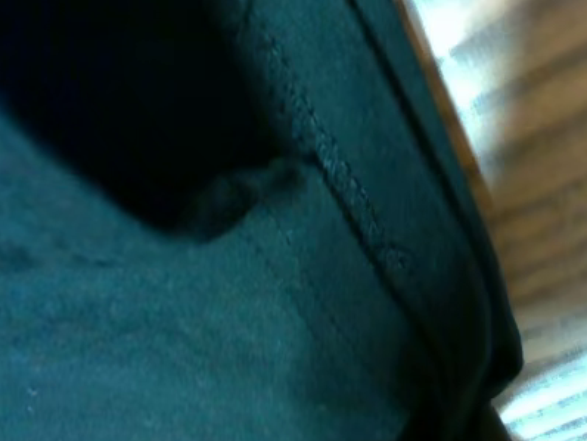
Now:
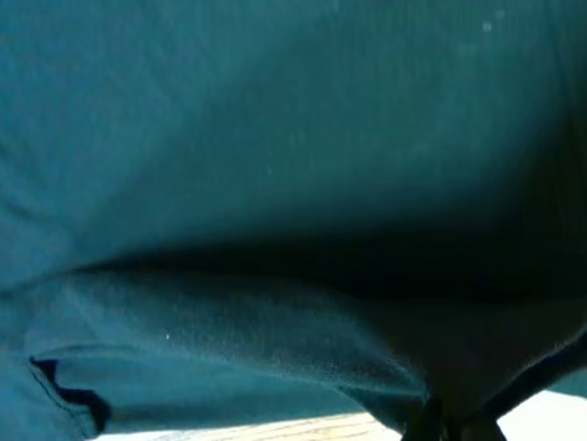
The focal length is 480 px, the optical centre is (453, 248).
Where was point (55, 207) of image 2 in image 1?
out of view
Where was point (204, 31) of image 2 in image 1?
out of view
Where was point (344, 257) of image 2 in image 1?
out of view
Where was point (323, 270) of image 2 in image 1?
out of view
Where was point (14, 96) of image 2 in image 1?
out of view
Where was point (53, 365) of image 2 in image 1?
out of view
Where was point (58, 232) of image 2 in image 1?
out of view
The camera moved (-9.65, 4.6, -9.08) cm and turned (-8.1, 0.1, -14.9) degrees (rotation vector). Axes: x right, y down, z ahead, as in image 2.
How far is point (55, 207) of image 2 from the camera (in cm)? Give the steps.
In image 1: out of view, so can't triangulate
Estimated depth: about 27.7 cm
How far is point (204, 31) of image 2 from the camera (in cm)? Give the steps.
In image 1: out of view, so can't triangulate
Estimated depth: about 20.6 cm
